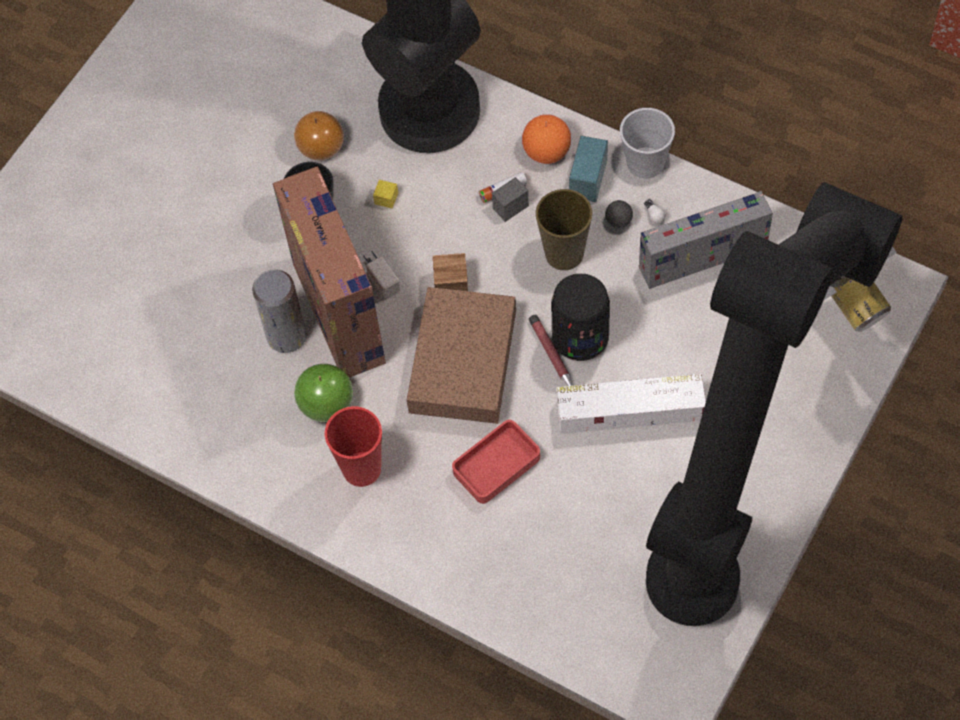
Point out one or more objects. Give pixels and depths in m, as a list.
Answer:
- box (700, 239): 2.526 m

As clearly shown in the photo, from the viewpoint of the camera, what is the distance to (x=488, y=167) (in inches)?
105.97

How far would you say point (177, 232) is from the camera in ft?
8.746

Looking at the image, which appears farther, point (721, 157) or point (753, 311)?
point (721, 157)

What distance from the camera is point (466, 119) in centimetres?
268.7

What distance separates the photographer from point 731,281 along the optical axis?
1929 millimetres

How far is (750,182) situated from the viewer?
3714 mm

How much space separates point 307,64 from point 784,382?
0.813 meters

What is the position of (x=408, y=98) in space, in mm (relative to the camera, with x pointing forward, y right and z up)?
(2651, -96, 350)

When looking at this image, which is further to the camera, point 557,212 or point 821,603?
point 821,603

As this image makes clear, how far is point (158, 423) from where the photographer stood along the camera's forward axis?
2535mm

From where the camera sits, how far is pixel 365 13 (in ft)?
12.909

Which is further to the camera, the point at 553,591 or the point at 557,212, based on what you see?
the point at 557,212

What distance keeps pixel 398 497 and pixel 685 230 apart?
0.499 metres

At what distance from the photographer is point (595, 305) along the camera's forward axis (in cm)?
246.1

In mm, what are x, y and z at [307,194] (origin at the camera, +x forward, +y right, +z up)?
(2444, -213, 204)

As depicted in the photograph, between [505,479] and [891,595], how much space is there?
112.1 cm

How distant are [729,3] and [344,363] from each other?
1.696 metres
